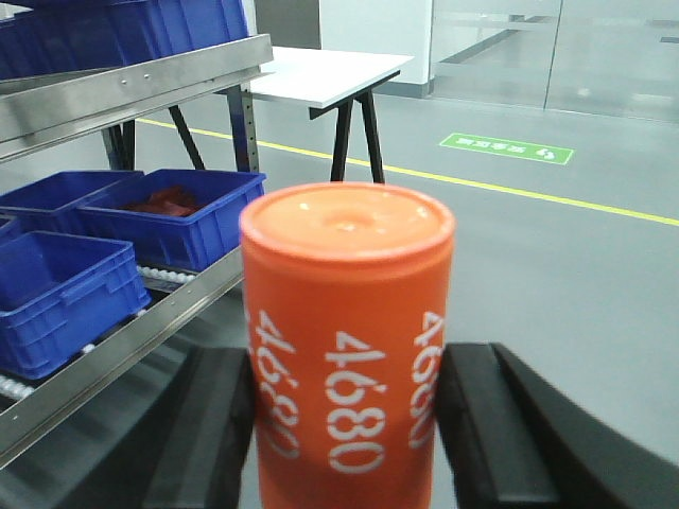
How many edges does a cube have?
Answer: Twelve
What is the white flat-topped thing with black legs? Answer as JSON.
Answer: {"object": "table"}
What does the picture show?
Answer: An orange cylinder with white numbers on it is held between two dark gripper fingers, with blue bins and a conveyor in the background.
how far away is the orange capacitor near (346, 351) from the camera in this shot
(in millimeters) Number only.
Answer: 94
What's the camera depth reading for the spot at pixel (39, 226)? (in millimeters) Number only.
Answer: 1394
Measured from the camera, is the spot at pixel (131, 443) farther than the spot at pixel (589, 222)?
Answer: No
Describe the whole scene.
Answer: In the foreground, dark gripper fingers hold an orange cylinder printed with white numbers. Behind it on the left, blue plastic bins sit on metal conveyors, near a white table with black legs. The grey floor has a yellow line and a green marking, and there are glass panels at the back.
